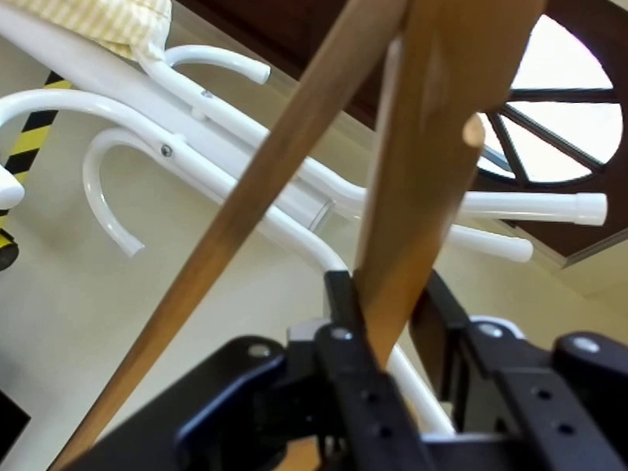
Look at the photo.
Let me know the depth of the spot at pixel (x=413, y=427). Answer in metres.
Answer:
0.091 metres.
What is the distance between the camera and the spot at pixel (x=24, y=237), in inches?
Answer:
62.8 inches.
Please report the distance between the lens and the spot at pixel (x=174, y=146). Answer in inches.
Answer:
15.6 inches.
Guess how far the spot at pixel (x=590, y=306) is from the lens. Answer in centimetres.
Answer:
175.5 centimetres.
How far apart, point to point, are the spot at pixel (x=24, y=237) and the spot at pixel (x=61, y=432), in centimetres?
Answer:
55.6 centimetres.
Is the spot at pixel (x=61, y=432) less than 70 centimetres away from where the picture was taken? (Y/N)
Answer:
N.
